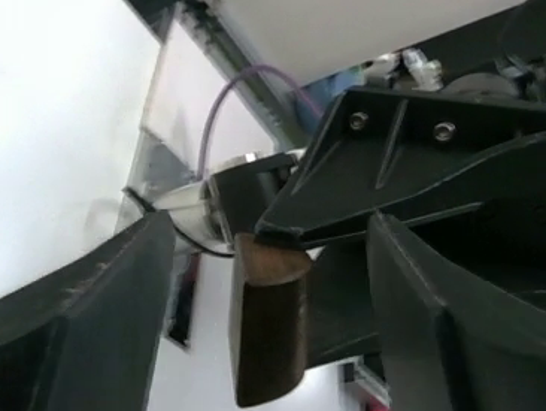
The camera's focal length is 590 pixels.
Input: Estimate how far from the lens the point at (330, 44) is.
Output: ~36.0 inches.
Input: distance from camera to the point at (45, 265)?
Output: ~18.9 inches.
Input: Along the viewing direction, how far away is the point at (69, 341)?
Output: ~3.4 inches.
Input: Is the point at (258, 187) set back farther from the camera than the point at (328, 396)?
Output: No.
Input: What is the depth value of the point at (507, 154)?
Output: ~6.9 inches.
